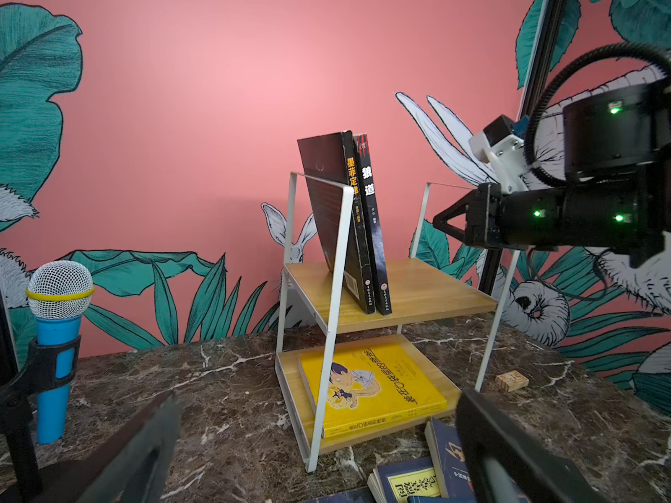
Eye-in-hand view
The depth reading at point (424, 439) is 46 centimetres.
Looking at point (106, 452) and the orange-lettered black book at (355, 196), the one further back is the orange-lettered black book at (355, 196).
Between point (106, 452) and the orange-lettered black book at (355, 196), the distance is 28 centimetres.
